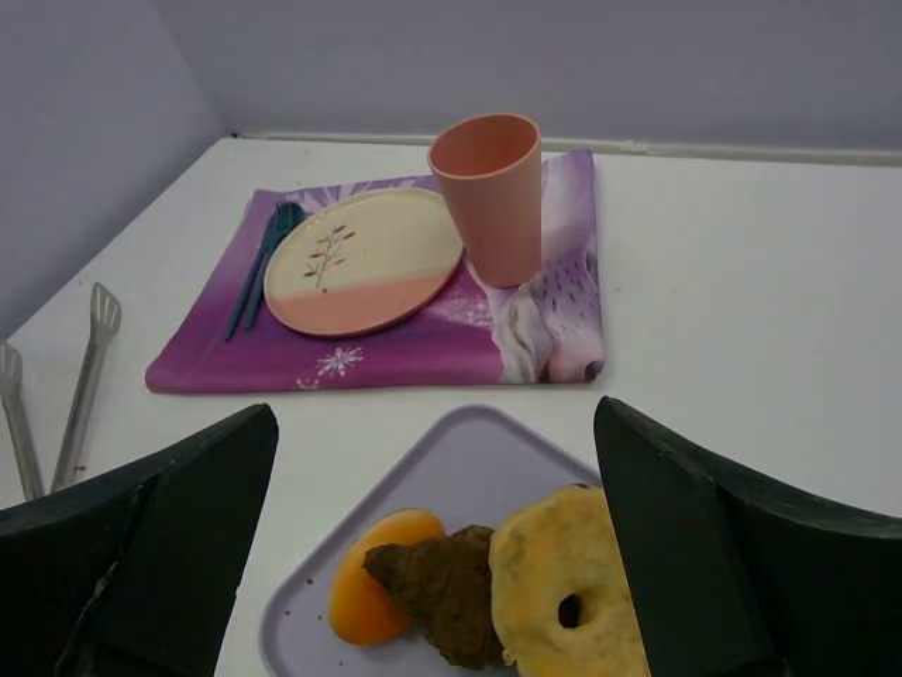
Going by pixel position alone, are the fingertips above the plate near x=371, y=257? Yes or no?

No

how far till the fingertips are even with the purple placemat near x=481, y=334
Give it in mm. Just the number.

213

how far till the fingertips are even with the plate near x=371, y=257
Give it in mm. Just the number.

340

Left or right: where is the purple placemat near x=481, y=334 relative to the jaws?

right

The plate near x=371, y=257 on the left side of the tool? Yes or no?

Yes

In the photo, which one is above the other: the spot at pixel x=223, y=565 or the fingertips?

The fingertips

